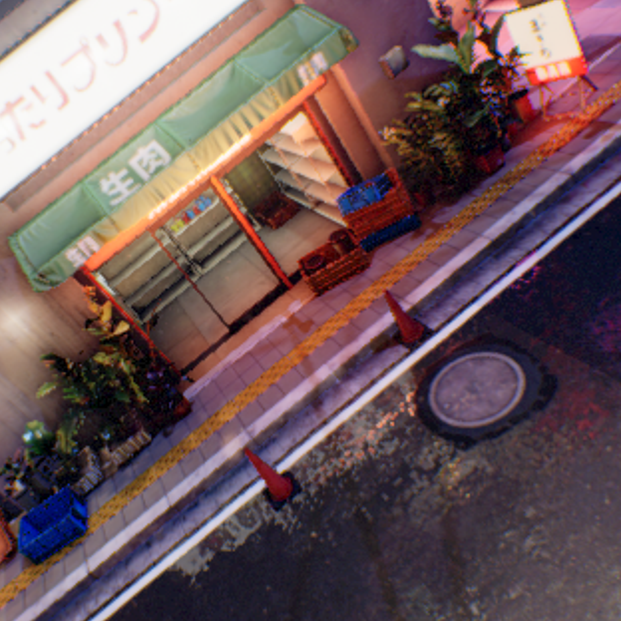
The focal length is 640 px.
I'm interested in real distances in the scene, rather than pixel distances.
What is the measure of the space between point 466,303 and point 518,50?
13.4 ft

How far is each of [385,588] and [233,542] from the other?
2.03 meters

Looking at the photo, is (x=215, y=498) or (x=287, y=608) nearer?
(x=287, y=608)

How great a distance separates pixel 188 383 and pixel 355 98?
5.03 metres

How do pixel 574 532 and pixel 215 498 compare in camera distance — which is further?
pixel 215 498

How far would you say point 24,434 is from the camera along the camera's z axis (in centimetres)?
884

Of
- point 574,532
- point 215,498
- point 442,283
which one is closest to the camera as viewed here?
point 574,532

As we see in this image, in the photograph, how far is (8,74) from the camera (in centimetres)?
726

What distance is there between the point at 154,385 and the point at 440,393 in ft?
14.2

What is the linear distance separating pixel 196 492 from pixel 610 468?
475 centimetres

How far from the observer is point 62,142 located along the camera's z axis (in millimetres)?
7842

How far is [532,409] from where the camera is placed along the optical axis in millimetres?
7088

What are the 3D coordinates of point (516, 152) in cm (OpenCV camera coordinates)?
(299, -240, 1014)

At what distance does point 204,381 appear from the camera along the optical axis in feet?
32.4

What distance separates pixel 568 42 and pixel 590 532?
22.1ft

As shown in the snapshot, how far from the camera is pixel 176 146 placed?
7.96 metres

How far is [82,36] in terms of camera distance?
295 inches

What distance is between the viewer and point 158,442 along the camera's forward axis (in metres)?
9.33

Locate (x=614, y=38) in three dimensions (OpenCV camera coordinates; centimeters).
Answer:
(476, -441, 1106)

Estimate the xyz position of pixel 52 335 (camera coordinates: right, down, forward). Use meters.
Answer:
(-3.82, 0.37, 8.90)

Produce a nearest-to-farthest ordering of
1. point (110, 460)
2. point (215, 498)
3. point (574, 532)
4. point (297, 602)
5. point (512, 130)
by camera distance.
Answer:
1. point (574, 532)
2. point (297, 602)
3. point (215, 498)
4. point (110, 460)
5. point (512, 130)

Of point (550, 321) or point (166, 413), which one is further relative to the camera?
point (166, 413)

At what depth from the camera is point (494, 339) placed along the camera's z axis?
7999 millimetres
